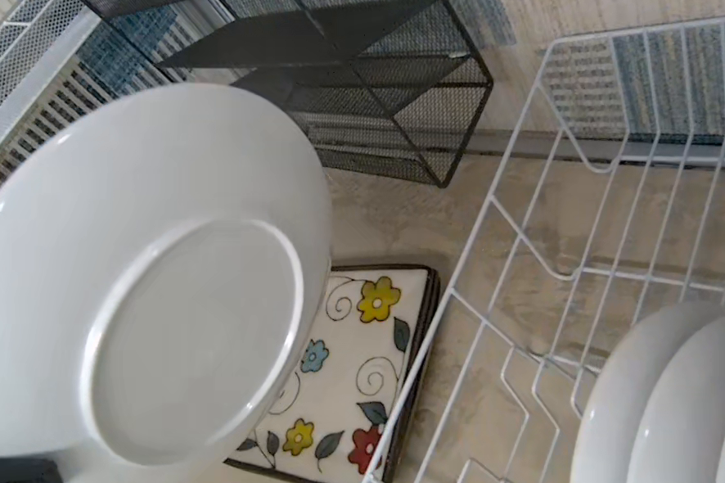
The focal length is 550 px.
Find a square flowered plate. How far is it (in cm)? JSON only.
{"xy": [311, 441], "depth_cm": 52.7}
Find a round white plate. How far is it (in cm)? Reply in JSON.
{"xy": [141, 264], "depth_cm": 20.6}
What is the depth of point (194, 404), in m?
0.253
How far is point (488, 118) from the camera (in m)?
0.654
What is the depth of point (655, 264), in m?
0.463
